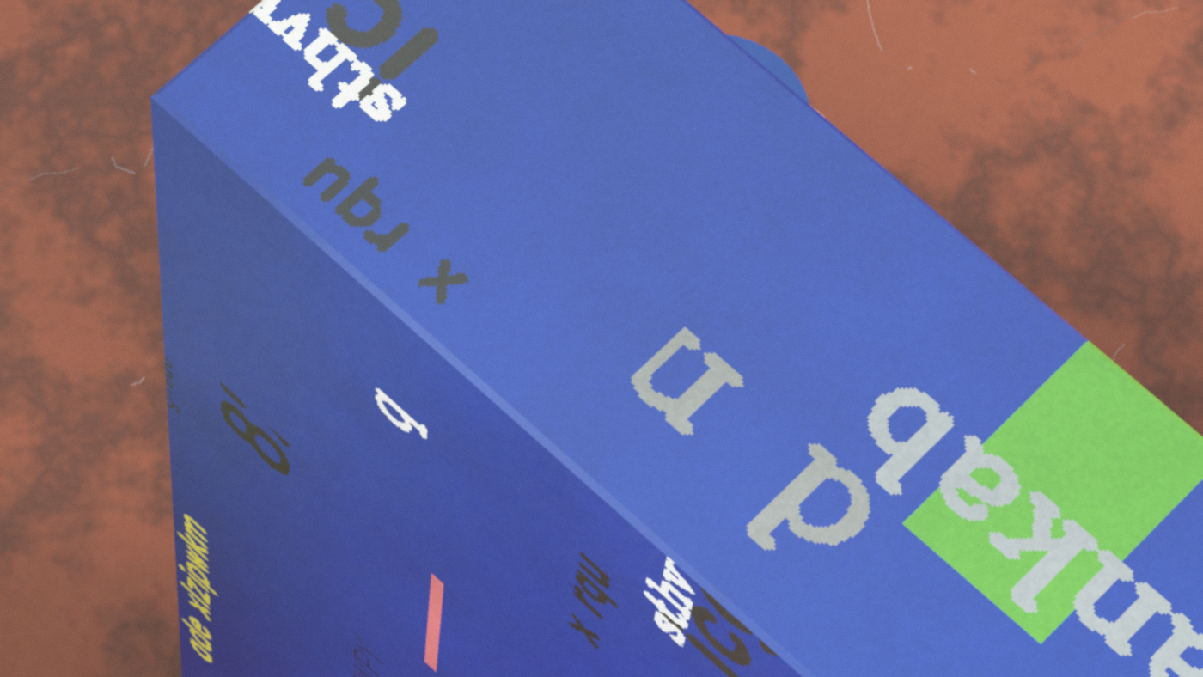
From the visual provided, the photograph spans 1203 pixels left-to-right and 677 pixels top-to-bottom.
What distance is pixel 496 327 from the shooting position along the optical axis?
518 mm

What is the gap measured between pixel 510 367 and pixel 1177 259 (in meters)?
0.35

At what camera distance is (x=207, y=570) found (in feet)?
2.13

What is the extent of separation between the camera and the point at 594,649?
21.58 inches

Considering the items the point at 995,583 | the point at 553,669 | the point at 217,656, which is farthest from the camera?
the point at 217,656

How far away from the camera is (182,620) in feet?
2.22

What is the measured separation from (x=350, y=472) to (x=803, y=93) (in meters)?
0.16

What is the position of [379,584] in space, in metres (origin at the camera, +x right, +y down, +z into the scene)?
(-0.030, 0.033, 0.593)

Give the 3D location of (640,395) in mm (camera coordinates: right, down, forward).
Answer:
(5, 7, 516)

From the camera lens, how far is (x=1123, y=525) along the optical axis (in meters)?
0.51

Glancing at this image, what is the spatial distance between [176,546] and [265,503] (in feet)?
0.16

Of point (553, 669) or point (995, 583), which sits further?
point (553, 669)

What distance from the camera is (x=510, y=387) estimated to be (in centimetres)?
51.5

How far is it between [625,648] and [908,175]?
1.049ft

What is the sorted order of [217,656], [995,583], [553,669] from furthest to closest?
[217,656] → [553,669] → [995,583]

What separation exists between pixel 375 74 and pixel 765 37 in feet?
1.09

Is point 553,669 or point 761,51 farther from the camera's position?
point 761,51

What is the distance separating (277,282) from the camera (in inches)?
21.31

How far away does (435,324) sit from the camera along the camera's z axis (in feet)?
1.70

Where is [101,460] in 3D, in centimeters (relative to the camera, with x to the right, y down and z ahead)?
(-9.1, 2.2, 81.0)

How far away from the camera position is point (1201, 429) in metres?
0.83
